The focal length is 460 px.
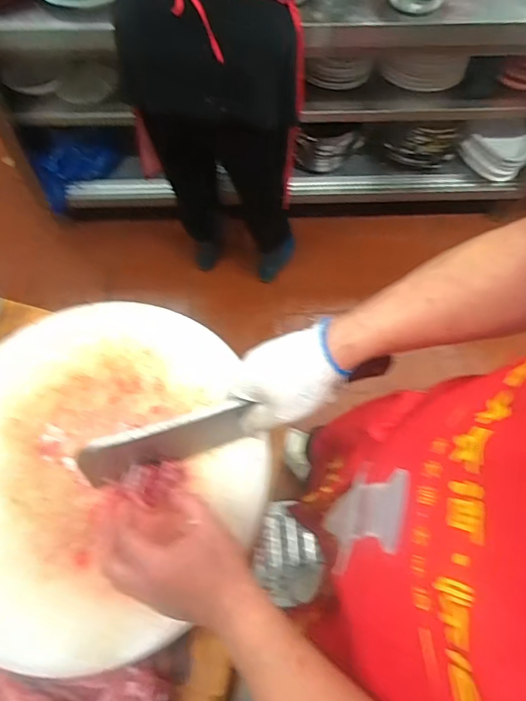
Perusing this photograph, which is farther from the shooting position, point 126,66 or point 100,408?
point 126,66

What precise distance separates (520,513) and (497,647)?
66mm

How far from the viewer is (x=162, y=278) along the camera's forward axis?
1565 mm

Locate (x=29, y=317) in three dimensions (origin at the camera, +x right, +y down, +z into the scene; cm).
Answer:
(-38.9, -5.7, 75.4)

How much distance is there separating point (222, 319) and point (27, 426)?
3.345 ft

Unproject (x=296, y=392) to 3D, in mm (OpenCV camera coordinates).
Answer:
(31, 38, 439)

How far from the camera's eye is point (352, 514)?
0.440 m

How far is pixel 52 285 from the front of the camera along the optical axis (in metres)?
1.826

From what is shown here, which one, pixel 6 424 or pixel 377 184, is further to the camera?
pixel 377 184

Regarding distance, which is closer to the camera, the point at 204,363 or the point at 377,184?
the point at 204,363

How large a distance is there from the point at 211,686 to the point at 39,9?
148.2cm

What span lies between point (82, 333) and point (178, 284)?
0.947m

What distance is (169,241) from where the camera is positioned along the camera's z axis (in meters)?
1.737

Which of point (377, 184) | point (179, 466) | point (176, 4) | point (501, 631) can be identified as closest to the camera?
point (501, 631)

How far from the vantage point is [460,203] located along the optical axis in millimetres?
1646

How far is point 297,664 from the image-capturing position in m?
0.373

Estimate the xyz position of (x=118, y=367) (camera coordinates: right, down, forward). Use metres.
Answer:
(-0.192, 0.021, 0.614)

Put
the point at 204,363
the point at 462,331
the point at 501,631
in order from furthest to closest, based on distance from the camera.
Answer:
the point at 204,363 > the point at 462,331 > the point at 501,631

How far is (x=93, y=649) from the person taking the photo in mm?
495

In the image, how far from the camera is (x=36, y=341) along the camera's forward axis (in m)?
0.631

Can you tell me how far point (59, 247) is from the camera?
5.845 feet

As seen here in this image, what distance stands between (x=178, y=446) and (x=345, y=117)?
1224mm

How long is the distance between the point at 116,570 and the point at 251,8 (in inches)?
35.54
